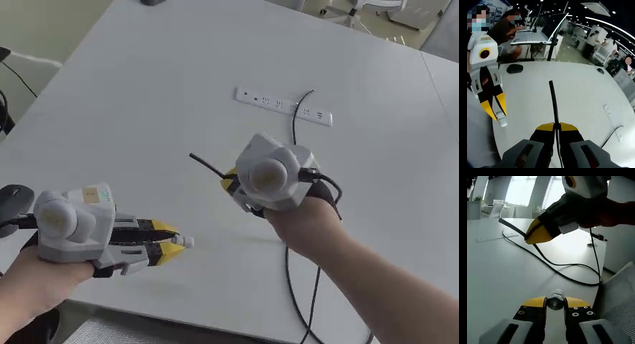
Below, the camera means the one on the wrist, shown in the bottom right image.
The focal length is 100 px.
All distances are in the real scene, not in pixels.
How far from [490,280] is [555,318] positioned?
0.704ft

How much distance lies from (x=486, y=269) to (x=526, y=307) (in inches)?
11.29

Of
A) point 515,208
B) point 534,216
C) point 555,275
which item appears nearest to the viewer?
point 555,275

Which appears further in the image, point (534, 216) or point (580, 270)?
point (534, 216)

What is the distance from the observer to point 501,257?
1.238ft

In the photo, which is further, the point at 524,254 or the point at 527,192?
the point at 527,192

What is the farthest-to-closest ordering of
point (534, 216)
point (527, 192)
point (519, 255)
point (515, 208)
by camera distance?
1. point (527, 192)
2. point (534, 216)
3. point (515, 208)
4. point (519, 255)

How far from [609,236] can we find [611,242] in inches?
6.49

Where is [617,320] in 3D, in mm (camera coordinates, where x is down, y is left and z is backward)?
(169, -178, -182)

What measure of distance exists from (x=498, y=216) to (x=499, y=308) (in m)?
2.909

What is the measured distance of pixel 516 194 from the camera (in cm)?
343.9

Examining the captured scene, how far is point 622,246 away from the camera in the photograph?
6.242ft

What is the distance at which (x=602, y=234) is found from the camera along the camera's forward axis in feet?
6.993

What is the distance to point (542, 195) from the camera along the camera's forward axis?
2782 millimetres

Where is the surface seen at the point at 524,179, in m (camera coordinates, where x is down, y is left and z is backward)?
(-3.433, 1.222, -3.029)

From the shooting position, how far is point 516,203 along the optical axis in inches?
139.89

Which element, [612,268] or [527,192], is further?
[527,192]

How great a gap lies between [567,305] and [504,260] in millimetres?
342

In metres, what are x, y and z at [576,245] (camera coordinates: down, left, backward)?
(-0.123, -0.214, -0.806)

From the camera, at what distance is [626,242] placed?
181.1 cm

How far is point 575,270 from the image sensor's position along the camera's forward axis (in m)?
0.449

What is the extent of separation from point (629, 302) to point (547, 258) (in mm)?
400

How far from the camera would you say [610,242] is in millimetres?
2059
